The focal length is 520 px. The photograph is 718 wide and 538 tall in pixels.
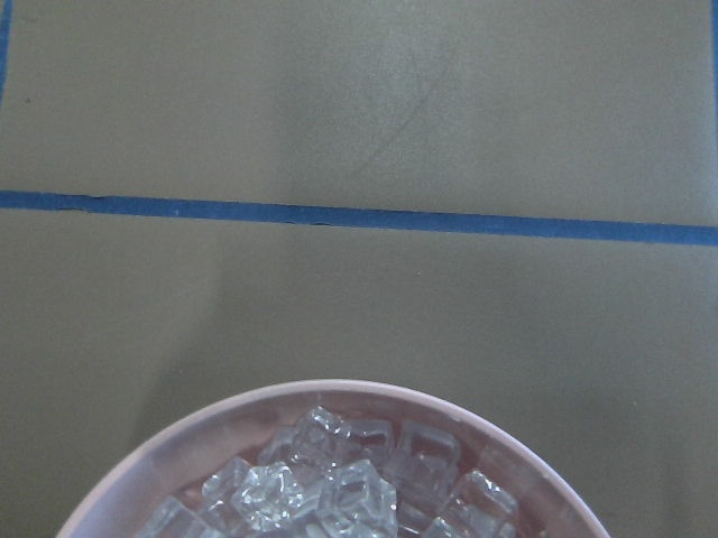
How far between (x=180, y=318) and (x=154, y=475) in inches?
3.98

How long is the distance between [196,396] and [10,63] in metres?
0.221

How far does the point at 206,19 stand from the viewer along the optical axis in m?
0.297

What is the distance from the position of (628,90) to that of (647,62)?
0.067 feet

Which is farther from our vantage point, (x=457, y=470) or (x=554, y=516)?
(x=457, y=470)

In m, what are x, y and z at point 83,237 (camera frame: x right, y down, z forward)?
(-0.150, -0.016, 0.280)

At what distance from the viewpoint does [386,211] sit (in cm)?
27.7

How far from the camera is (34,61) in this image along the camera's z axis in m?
0.297

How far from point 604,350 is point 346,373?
131 mm

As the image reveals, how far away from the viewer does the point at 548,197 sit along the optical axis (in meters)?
0.275

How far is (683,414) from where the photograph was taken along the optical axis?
0.843 feet

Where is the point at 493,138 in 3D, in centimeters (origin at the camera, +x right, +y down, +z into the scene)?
(7.2, -7.0, 28.1)

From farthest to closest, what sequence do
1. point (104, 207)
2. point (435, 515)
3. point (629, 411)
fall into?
point (104, 207) > point (629, 411) > point (435, 515)

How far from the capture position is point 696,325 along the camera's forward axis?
26.3 cm

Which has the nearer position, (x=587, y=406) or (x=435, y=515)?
(x=435, y=515)

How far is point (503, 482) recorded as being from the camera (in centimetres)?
19.8

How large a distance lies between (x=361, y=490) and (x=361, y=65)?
21.8 centimetres

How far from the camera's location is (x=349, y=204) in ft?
0.913

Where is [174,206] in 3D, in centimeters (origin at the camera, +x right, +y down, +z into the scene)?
(-10.1, -3.3, 28.1)

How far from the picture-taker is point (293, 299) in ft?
0.891

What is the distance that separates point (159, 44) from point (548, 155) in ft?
0.742

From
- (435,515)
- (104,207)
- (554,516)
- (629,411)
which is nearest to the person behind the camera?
(554,516)

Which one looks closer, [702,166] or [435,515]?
[435,515]
